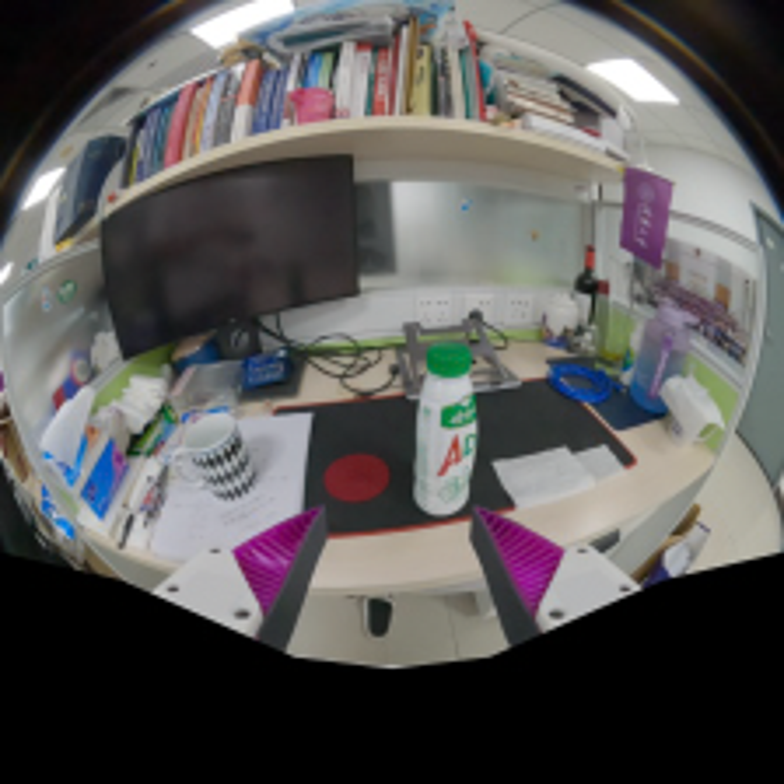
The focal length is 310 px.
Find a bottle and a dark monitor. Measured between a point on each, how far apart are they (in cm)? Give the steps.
Bottle: at (446, 460), depth ≈ 29.6 cm
Dark monitor: at (211, 250), depth ≈ 46.5 cm
Difference across the image ≈ 52.7 cm
Depth difference = 46.5 - 29.6 = 16.9 cm
Straight-line distance = sqrt(difference across the image^2 + depth difference^2) = sqrt(52.7^2 + 16.9^2) = 55.3 cm
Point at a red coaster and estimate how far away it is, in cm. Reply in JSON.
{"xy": [355, 477], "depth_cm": 40.0}
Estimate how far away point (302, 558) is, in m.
0.100
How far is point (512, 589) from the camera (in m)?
0.076
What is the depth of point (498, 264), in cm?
71.3
